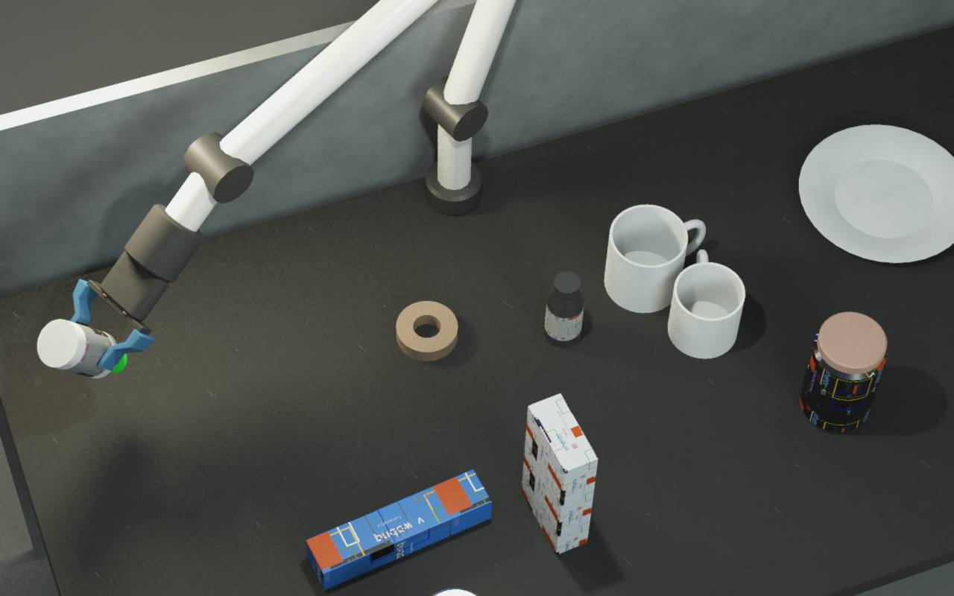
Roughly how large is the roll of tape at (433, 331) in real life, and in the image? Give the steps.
Actual size ≈ 7.0 cm
Endpoints: (396, 331), (457, 331)
Apparent size = 457 - 396 = 61 px
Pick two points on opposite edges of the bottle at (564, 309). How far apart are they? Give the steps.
Actual size ≈ 4.1 cm
Endpoints: (546, 308), (583, 311)
Apparent size = sqrt((583 - 546)^2 + (311 - 308)^2) = 37 px
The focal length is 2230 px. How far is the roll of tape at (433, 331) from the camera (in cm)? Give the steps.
Depth = focal length * actual size / apparent size = 2230 * 7.0 / 61 = 255.9 cm
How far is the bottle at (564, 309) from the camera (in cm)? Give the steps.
Depth = focal length * actual size / apparent size = 2230 * 4.1 / 37 = 247.1 cm
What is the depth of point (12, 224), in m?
2.522
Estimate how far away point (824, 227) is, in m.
2.660
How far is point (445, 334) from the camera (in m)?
2.556
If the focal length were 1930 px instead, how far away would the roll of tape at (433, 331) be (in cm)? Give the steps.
Depth = focal length * actual size / apparent size = 1930 * 7.0 / 61 = 221.5 cm
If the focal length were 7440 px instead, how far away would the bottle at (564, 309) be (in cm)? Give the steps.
Depth = focal length * actual size / apparent size = 7440 * 4.1 / 37 = 824.4 cm
